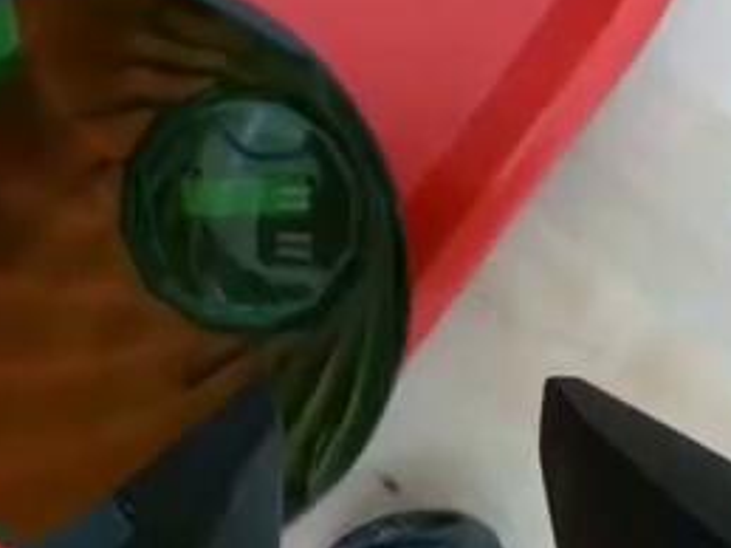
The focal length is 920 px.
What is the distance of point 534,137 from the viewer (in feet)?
0.719

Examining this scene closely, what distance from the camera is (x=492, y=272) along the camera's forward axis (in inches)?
9.54

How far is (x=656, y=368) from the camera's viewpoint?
0.242m

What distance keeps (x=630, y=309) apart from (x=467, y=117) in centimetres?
6.5

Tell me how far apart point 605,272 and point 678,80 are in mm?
51

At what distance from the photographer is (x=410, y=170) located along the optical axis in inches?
9.36

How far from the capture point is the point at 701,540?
0.071 meters

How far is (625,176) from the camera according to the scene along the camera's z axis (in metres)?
0.235

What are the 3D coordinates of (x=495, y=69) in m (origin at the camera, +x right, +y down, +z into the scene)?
(0.032, -0.052, 0.232)

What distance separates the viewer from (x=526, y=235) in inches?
9.45

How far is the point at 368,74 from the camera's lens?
0.235 metres

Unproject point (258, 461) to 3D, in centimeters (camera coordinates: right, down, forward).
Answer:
(-1.0, 1.7, 8.5)

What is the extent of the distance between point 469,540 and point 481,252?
0.253 feet

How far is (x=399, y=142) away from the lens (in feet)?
0.776

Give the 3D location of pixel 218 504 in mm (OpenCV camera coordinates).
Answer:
(-12, 18, 73)

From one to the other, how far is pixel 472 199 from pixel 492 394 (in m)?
0.056
